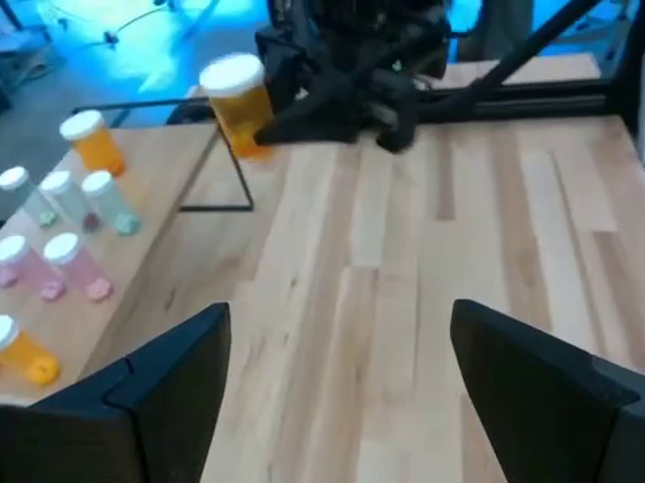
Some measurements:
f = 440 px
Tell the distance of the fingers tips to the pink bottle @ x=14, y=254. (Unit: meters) 0.333 m.
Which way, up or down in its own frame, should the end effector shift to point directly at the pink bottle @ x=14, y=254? Down.
